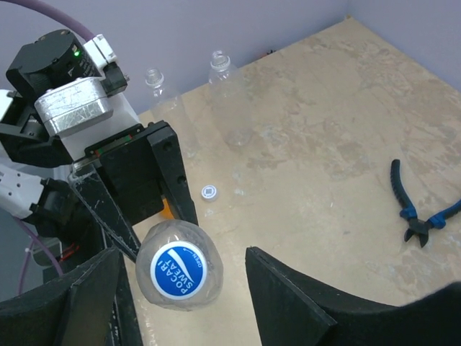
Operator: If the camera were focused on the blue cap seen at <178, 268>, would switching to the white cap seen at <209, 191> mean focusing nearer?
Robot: no
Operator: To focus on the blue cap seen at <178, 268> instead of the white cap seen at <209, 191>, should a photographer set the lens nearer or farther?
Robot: nearer
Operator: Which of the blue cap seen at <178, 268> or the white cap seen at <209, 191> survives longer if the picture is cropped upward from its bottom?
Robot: the white cap
